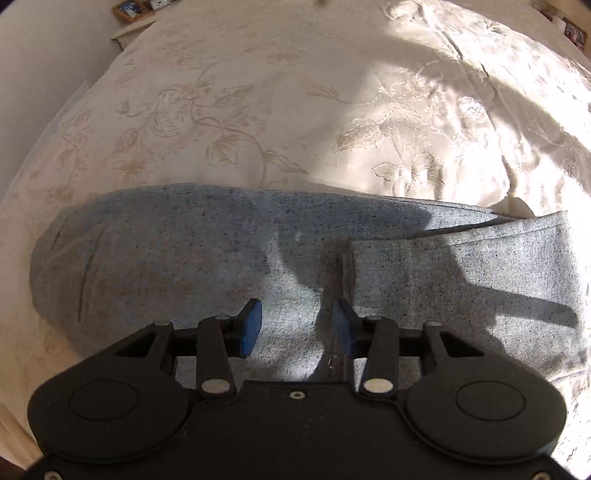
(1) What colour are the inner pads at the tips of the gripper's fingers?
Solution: Blue
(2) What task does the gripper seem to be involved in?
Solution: It seems to be folding a piece of clothing on a bed.
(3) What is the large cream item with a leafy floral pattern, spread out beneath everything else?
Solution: A bedspread
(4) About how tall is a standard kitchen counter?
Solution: A standard kitchen counter is about 90 centimetres tall.
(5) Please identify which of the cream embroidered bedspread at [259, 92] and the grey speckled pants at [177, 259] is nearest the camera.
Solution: The grey speckled pants.
